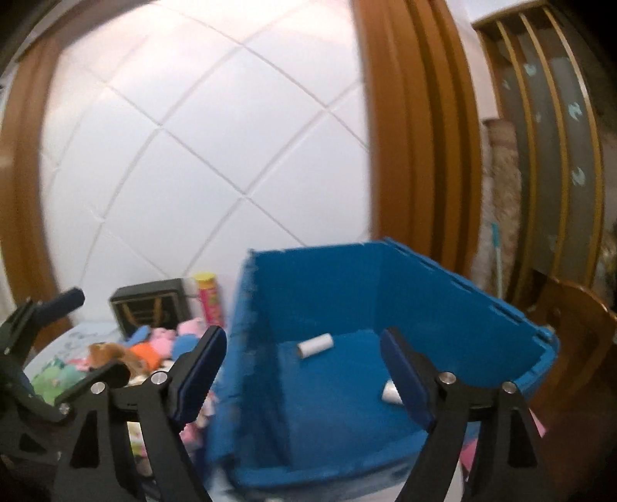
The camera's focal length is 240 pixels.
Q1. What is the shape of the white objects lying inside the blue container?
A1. Cylindrical, like short tubes

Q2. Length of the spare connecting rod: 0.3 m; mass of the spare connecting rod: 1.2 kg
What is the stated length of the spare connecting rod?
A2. The stated length of the spare connecting rod is 0.3 m.

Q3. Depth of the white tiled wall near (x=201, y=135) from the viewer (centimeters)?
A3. 67.6

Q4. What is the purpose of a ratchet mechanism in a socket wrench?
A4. It allows the handle to turn the fastener in one direction while swinging back freely in the other.

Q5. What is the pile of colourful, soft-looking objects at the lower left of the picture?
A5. It appears to be a pile of plush toys.

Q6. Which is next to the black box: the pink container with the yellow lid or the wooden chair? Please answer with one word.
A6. Container

